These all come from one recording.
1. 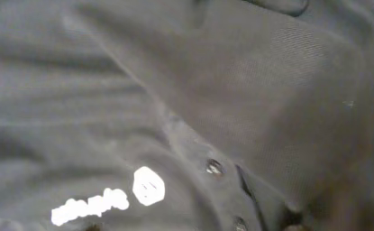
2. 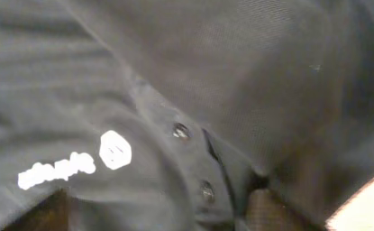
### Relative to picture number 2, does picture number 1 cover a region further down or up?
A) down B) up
B

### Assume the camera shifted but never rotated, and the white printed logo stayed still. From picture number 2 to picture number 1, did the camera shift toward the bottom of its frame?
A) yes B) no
B

